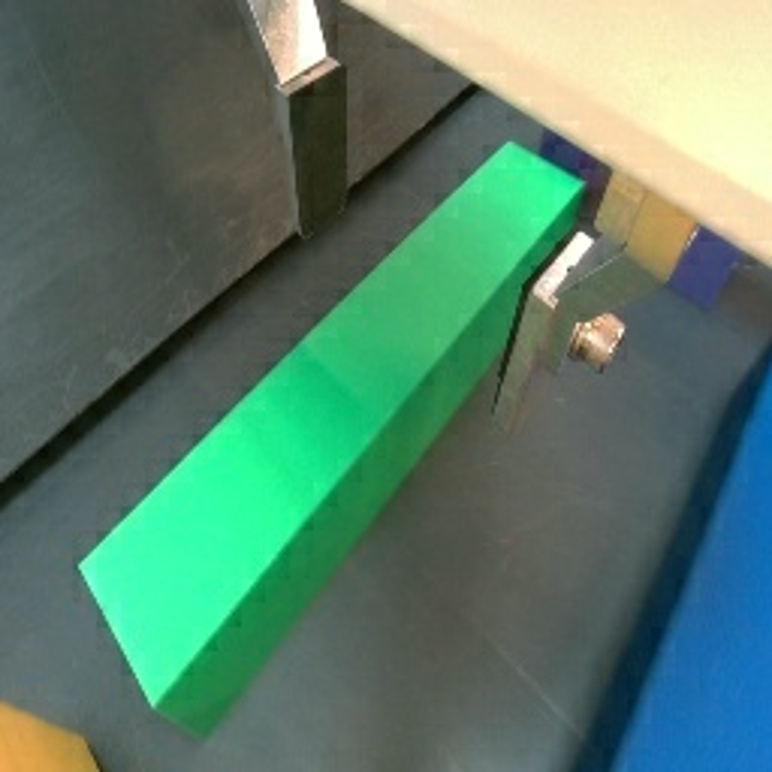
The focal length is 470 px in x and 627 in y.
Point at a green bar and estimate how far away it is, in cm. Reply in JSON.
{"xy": [200, 586], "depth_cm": 11.7}
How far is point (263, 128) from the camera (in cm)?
21.5
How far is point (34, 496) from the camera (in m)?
0.17
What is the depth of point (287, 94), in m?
0.12
